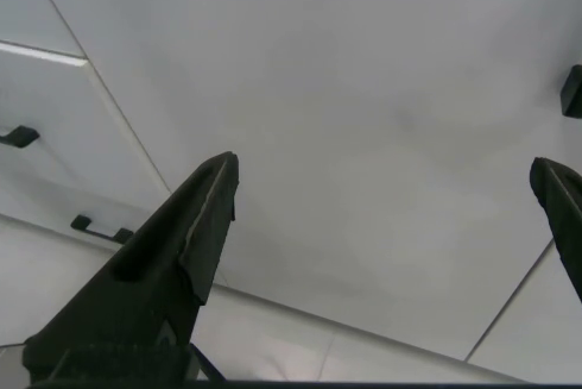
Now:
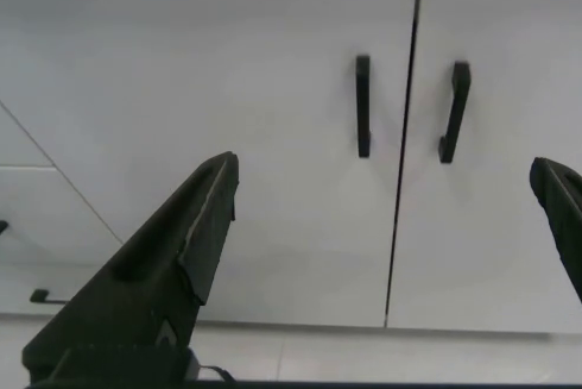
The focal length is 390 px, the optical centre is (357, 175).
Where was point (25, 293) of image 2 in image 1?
[66, 216]
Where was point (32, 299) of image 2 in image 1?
[73, 225]
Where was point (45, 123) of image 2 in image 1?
out of view
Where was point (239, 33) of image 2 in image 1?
out of view
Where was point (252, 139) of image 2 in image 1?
[356, 59]
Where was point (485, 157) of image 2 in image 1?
out of view
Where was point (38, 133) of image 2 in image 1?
[66, 5]
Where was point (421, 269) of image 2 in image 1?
[546, 314]
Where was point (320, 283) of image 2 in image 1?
[392, 295]
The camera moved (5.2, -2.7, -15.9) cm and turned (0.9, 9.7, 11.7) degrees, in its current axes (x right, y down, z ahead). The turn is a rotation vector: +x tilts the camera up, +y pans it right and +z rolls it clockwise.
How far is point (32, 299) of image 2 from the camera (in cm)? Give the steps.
Same point in image 1: (73, 225)
Lens distortion: small
Corrected for the turn = (73, 225) rotated by (-0.9, -9.7, -11.7) degrees = (-24, 313)
Disparity in x = -24 - 32 = -56 px
Pixels from centre = -24 - 357 = -381 px
Depth = (focal length * move right - pixels from centre * move ahead) / disparity = (390 * 5.2 - (-381) * (-15.9)) / (-56) = (2028 - 6057.9) / (-56) = -4029.9 / (-56) = 72.0 cm
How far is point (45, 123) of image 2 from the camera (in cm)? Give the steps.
Same point in image 1: out of view, so can't triangulate
Depth ≈ 39.4 cm
